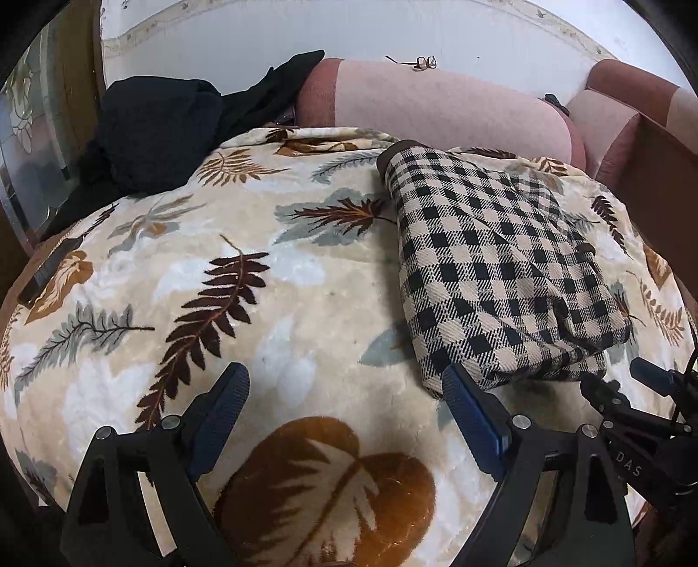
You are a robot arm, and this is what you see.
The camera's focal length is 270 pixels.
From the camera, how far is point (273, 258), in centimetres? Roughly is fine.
25 centimetres

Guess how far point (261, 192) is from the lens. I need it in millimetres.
341 millimetres

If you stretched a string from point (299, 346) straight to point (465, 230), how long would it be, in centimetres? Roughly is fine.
15 centimetres

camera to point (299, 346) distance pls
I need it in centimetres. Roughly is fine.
19 centimetres

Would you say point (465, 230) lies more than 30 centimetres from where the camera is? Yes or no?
no

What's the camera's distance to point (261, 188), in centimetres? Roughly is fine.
35 centimetres

